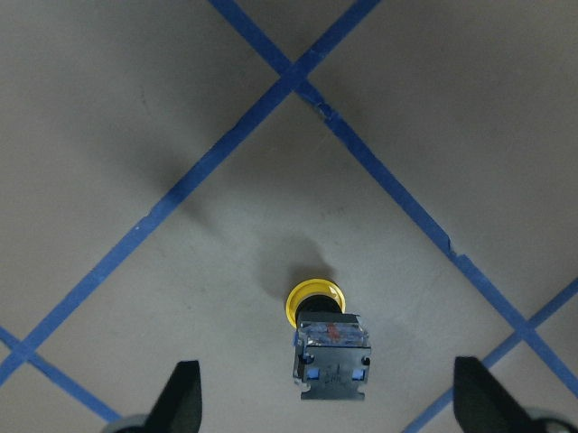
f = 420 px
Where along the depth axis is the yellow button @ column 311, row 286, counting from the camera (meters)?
0.253 m.

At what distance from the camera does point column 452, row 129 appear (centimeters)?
23.6 cm.

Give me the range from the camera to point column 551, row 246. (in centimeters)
25.5 cm.

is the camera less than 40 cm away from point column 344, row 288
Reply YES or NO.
YES.

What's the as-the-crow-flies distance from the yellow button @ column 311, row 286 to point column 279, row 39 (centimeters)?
14.1 cm.

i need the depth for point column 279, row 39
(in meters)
0.220 m.

